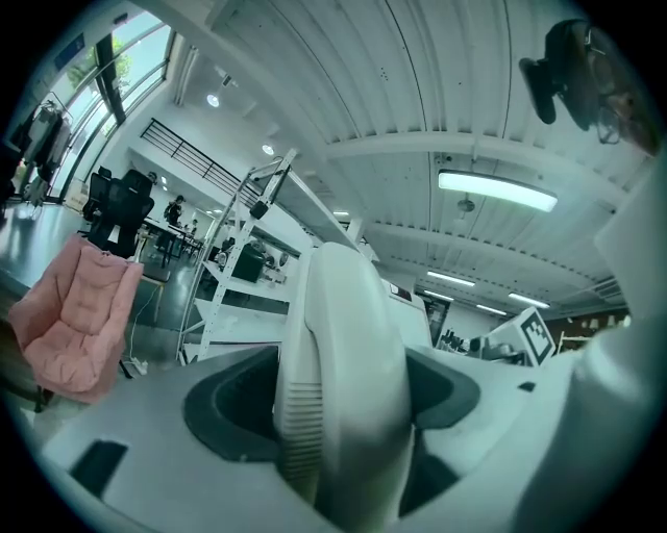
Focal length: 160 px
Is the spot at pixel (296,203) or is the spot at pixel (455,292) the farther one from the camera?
the spot at pixel (455,292)

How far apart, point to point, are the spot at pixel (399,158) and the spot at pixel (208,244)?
2.19 metres

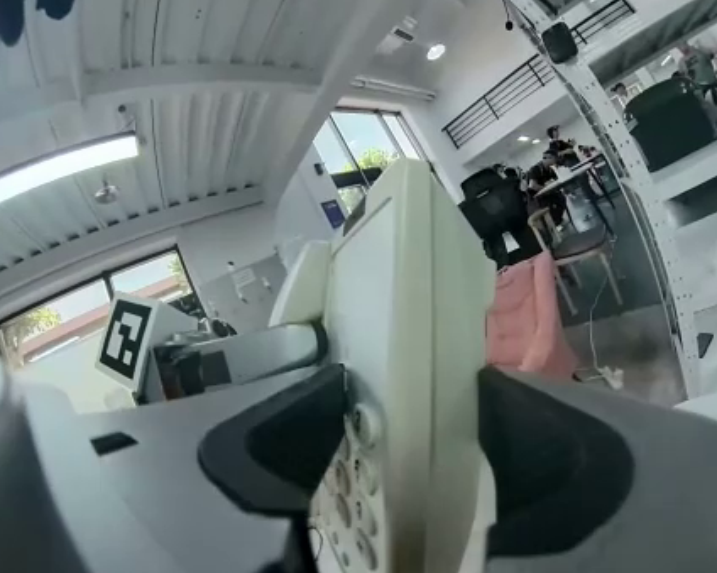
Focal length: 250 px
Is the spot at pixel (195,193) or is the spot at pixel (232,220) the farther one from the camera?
the spot at pixel (232,220)

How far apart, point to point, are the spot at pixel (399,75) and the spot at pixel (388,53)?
0.83 metres

